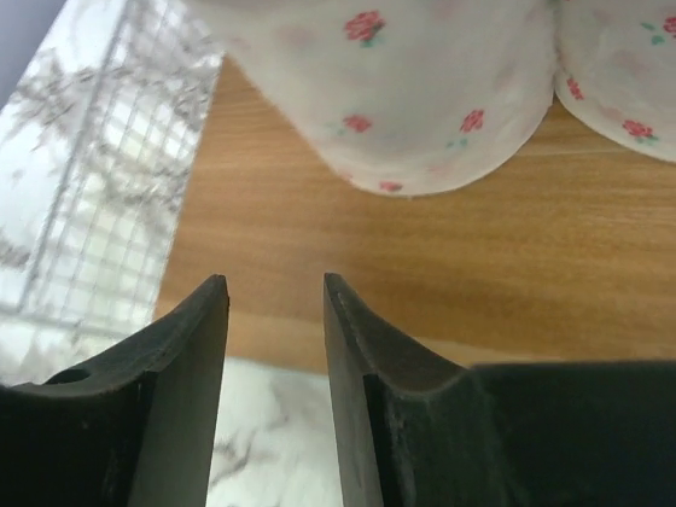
To protect a centred gripper from the bottom board near (447, 257), on which side should a bumper pad go, right or left?
right
Which side edge of the frame is the bottom board near (447, 257) farthest from: left or right?
left
